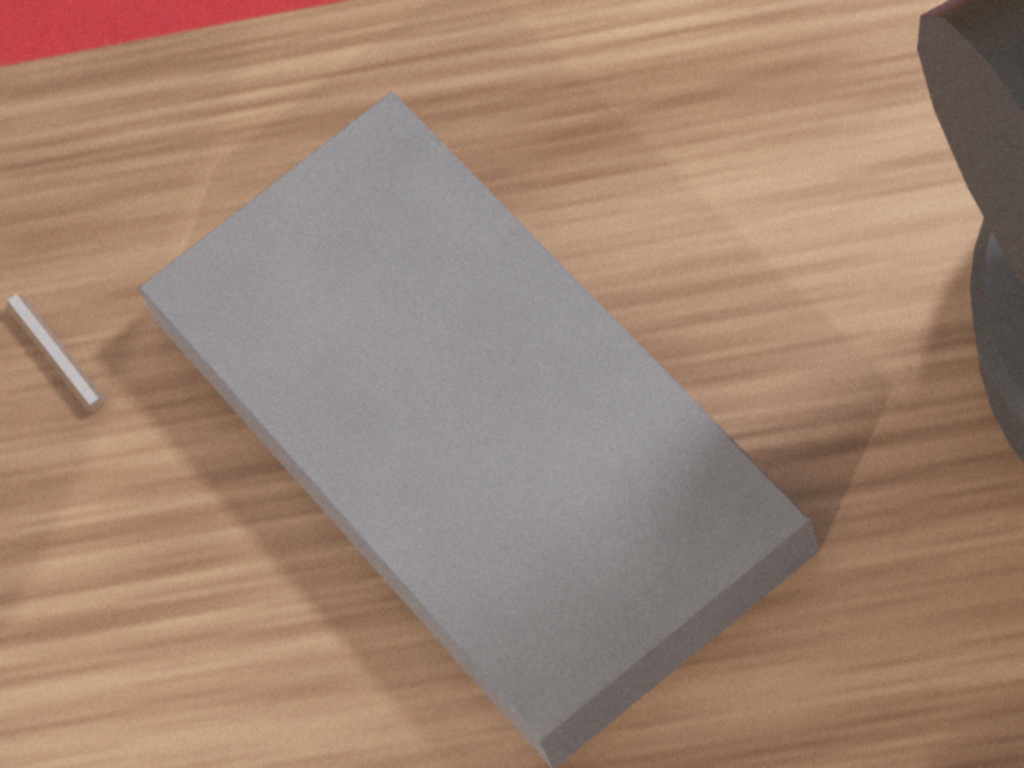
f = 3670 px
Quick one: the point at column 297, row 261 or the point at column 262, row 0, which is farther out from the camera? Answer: point at column 262, row 0
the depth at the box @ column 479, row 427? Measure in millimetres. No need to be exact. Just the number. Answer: 982
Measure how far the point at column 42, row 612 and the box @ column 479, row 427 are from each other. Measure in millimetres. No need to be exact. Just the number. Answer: 133
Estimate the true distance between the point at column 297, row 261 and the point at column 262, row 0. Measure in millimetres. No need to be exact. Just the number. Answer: 1175
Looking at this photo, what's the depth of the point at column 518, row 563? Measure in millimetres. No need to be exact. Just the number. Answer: 962
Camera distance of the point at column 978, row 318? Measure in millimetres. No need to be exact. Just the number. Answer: 959
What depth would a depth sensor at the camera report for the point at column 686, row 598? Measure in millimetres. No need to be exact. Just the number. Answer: 949
